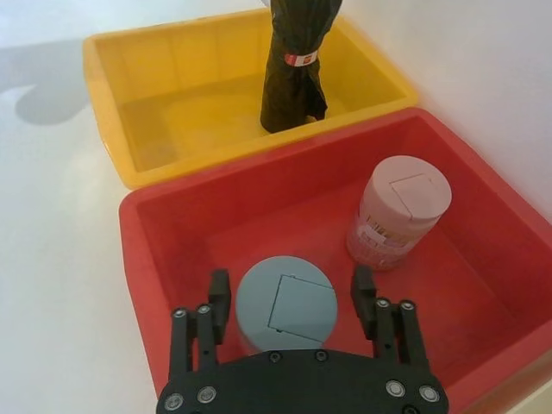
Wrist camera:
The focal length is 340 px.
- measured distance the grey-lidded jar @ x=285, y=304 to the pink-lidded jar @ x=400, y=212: 8.7 cm
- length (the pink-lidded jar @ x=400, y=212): 8.5 cm
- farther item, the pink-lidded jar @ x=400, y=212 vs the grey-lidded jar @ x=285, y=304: The pink-lidded jar
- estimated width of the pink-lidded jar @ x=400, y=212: 4.8 cm
